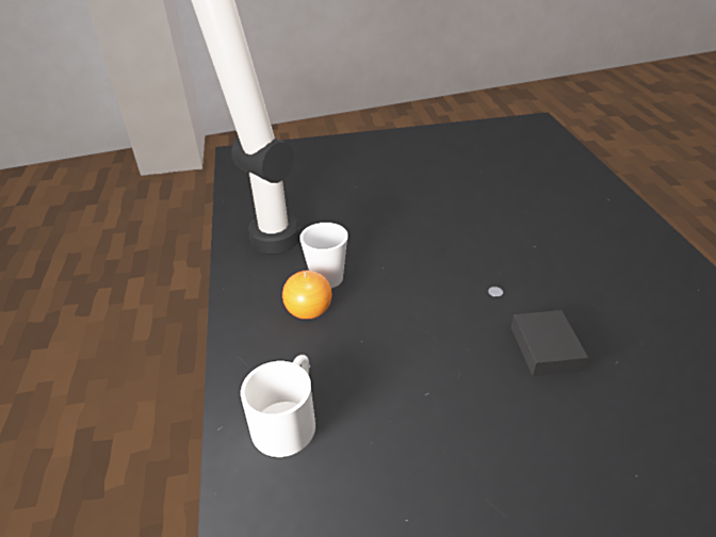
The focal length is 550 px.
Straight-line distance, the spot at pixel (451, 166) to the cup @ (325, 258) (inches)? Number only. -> 18.8
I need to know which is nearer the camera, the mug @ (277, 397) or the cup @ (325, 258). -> mug
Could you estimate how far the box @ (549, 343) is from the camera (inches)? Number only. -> 29.9
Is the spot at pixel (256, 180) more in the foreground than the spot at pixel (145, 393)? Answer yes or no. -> Yes.
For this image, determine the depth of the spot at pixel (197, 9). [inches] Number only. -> 28.0
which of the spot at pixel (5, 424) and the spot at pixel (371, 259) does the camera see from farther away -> spot at pixel (5, 424)
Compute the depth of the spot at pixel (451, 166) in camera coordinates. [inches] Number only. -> 47.3
